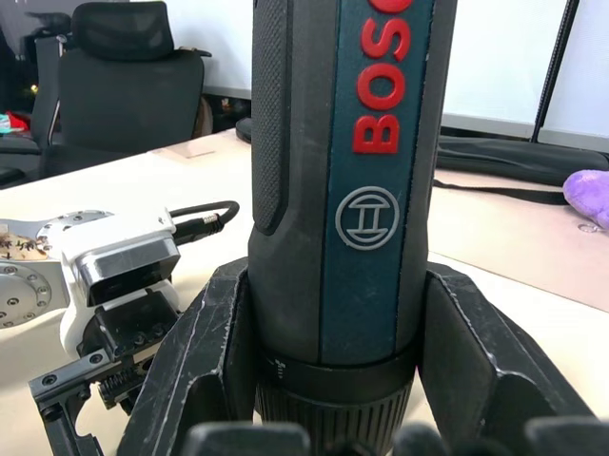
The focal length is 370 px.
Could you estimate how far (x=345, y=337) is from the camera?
7.0 centimetres

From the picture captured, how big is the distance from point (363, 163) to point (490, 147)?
583 mm

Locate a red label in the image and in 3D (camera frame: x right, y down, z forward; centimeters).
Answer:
[381,77], at (1.3, -2.4, 6.1)

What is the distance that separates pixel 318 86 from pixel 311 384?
0.055 meters

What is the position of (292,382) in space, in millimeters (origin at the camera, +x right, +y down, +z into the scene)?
(-2, 32, 75)

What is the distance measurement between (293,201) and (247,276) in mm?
22

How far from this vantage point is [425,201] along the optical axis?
0.069 m

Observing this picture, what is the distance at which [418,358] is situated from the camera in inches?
3.23

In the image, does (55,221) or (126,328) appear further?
(55,221)

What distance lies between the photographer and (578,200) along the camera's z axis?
41.3cm

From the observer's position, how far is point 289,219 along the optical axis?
66mm

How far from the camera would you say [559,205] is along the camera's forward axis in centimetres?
45.9

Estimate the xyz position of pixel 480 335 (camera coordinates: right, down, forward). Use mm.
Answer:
(29, 18, 61)

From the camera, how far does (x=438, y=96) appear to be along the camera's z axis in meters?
0.064

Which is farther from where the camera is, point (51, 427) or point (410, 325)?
point (51, 427)

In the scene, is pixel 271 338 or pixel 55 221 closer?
pixel 271 338

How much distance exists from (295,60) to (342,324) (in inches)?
1.84

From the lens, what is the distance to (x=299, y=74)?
0.199 feet
